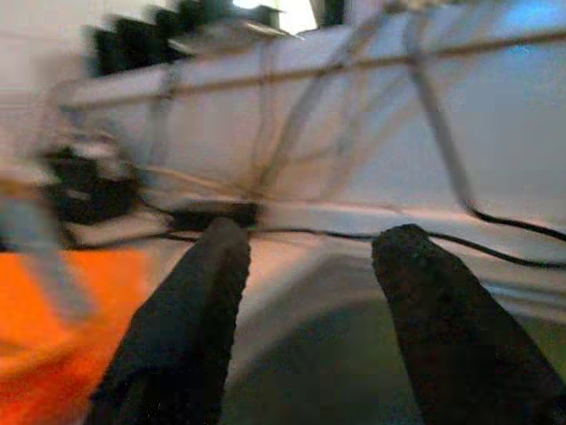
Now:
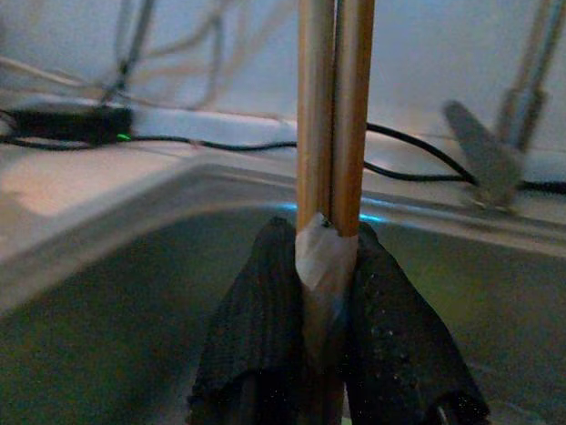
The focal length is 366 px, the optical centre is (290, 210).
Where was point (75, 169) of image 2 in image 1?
hidden
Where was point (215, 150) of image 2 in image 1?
[337, 239]
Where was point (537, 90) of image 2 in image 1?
out of view
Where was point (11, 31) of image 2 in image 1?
[170, 148]
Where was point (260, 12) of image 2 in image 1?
[378, 122]
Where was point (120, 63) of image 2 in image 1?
[254, 167]
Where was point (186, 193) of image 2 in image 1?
[324, 283]
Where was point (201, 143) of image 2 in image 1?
[324, 233]
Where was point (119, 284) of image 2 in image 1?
[280, 369]
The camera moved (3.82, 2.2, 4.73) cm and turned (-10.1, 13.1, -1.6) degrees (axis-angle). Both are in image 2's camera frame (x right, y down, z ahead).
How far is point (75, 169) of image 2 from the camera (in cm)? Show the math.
Match in image 1: hidden, so can't triangulate
Depth by eye ~ 35.7 cm
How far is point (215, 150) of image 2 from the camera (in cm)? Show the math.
Match in image 1: (337, 239)
Lens distortion: small
With the camera's turn undone = (337, 239) rotated by (10.1, -13.1, 1.6) degrees = (253, 174)
Disparity in x = 253 - 215 = 38 px
Pixels from centre = 253 - 290 = -37 px
Depth = (focal length * move right - pixels from centre * move ahead) / disparity = (366 * 3.82 - (-37) * 4.73) / 38 = (1398.12 - (-175.01)) / 38 = 1573.13 / 38 = 41.4 cm
